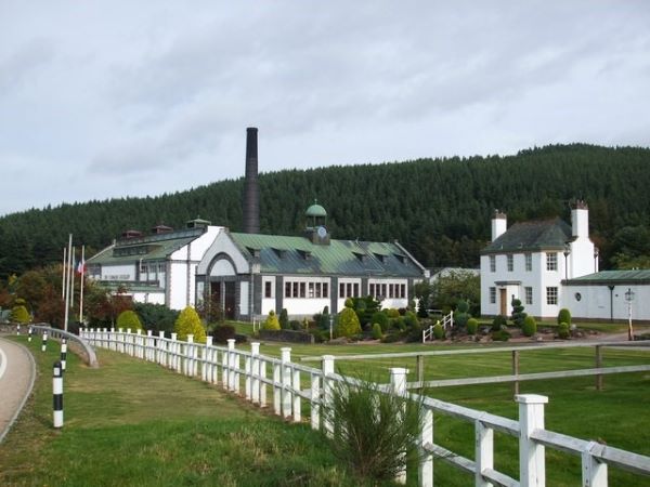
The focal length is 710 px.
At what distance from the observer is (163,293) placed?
69562 millimetres

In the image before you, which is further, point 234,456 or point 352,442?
point 234,456

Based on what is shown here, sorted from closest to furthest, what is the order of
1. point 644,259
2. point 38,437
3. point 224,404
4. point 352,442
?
point 352,442 → point 38,437 → point 224,404 → point 644,259

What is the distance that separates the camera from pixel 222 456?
8148 mm

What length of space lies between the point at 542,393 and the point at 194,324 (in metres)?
24.7

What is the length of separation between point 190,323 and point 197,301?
2242cm

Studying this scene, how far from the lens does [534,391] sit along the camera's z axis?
48.3ft

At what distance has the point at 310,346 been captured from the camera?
127ft

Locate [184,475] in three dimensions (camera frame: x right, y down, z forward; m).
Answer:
(-1.42, 2.35, 7.21)

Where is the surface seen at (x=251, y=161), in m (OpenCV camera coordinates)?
(-7.74, -8.66, 75.44)

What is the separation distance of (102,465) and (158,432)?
1837mm

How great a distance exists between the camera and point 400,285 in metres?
70.6

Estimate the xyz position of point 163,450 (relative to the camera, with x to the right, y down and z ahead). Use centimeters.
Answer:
(-190, 243, 836)

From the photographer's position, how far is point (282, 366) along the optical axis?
1173 centimetres

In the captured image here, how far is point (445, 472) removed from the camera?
832cm

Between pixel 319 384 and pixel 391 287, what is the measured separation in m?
60.3

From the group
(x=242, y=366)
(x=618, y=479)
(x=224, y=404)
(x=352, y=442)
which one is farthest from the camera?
(x=242, y=366)

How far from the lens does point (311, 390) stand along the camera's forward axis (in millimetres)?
10047

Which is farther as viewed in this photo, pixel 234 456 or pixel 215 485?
pixel 234 456

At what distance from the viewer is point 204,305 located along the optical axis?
5375 centimetres

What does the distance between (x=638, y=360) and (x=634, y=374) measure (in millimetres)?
4717

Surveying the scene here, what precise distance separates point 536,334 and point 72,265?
26600 mm

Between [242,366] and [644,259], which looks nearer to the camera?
[242,366]
